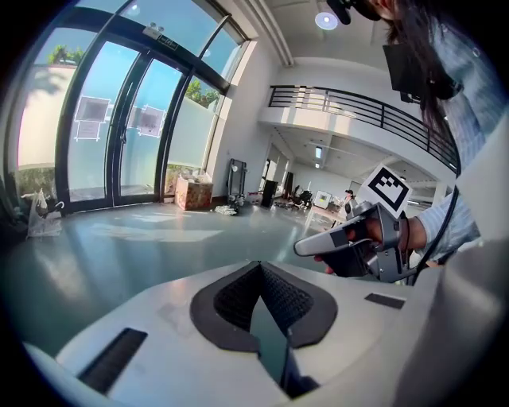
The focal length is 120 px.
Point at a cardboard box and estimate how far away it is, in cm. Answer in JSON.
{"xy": [193, 192], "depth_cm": 197.7}
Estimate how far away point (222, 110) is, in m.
2.22
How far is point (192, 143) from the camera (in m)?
2.10
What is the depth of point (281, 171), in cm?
628.9
